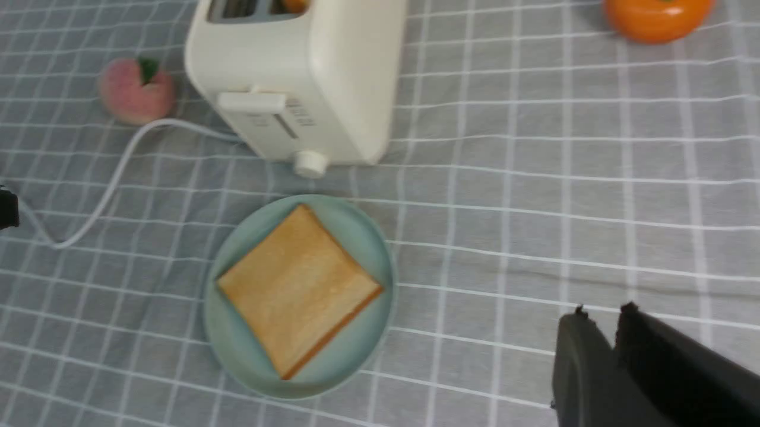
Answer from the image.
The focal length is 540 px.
Prompt: width of the plate near [344, 354]? No need to be exact.
Response: 18 centimeters

Prompt: Camera-to-plate near [344, 354] range? No need to be exact.
Response: 47 centimeters

